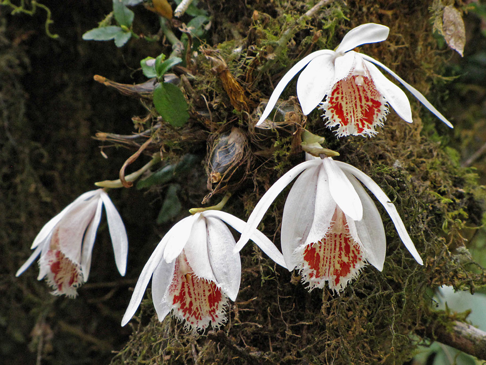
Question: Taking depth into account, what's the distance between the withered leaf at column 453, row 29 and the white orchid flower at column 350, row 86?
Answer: roughly 0.085 metres

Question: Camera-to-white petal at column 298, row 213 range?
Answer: roughly 0.190 metres

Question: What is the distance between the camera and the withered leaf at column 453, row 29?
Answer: roughly 0.238 metres

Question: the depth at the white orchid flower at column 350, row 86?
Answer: roughly 0.190 metres

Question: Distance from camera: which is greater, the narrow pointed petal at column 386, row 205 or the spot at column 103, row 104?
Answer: the spot at column 103, row 104

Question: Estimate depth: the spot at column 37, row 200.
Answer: roughly 0.291 metres

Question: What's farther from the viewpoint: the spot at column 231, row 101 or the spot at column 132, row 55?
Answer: the spot at column 132, row 55

